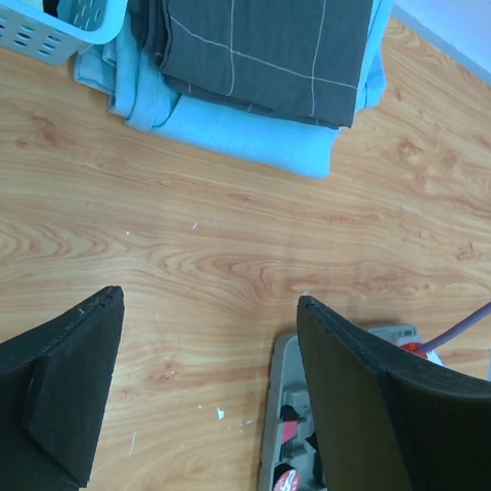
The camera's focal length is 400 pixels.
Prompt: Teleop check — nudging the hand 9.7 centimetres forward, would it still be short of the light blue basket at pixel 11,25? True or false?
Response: True.

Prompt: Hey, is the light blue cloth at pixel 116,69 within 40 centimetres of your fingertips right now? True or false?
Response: True.

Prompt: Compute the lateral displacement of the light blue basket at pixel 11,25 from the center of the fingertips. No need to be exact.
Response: 12 centimetres left.

